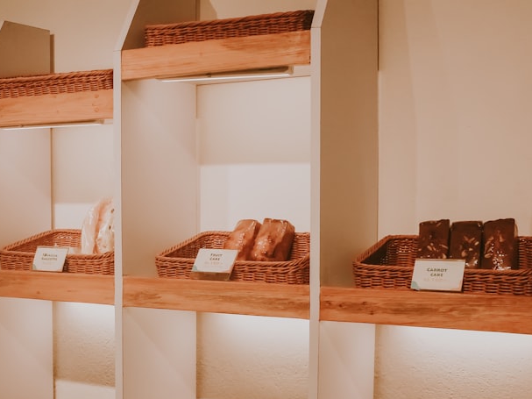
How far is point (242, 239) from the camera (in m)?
2.17
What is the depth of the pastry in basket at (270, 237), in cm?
214.5
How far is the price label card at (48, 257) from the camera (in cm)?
239.4
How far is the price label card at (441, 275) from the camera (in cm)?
178.6
